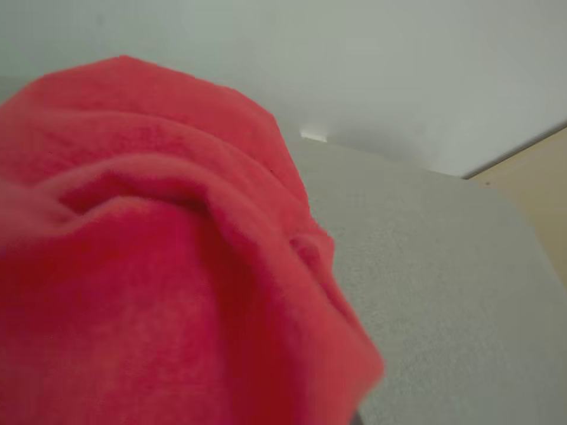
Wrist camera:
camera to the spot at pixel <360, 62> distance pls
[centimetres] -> 44.4cm
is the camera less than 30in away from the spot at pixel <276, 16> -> yes
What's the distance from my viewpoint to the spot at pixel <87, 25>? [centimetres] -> 32.6cm
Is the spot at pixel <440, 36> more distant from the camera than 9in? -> yes
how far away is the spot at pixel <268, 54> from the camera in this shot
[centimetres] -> 41.0cm
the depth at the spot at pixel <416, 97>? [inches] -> 20.1in
